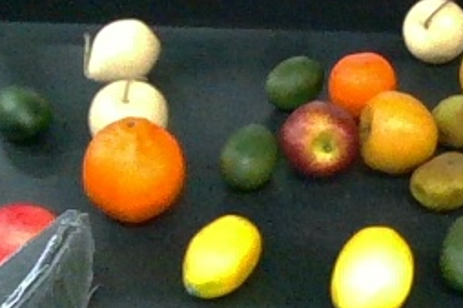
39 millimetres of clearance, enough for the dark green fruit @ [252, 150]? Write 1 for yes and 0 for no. 0
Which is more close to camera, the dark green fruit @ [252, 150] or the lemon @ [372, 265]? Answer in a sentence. Of the dark green fruit @ [252, 150] and the lemon @ [372, 265], the shallower in depth is the lemon.
